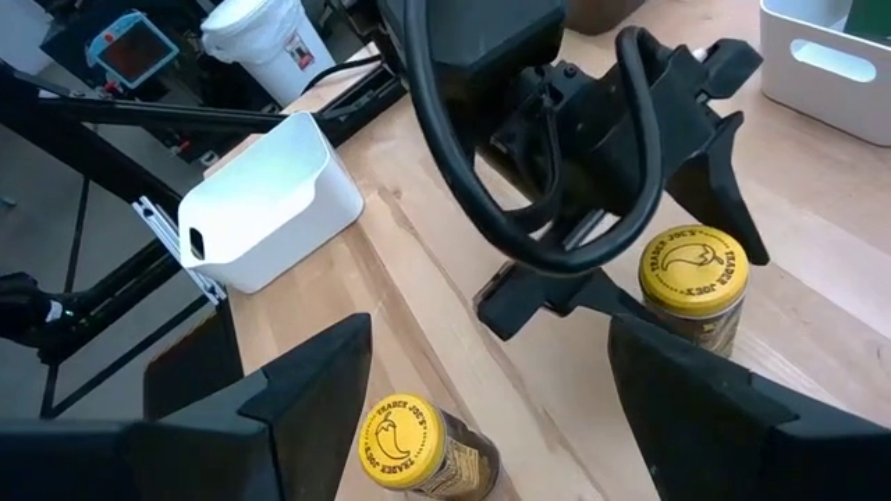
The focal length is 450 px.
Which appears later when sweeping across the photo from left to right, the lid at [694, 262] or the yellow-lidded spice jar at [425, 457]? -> the lid
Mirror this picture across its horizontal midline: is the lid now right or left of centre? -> right
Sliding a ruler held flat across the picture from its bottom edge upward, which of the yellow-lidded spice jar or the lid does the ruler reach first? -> the yellow-lidded spice jar
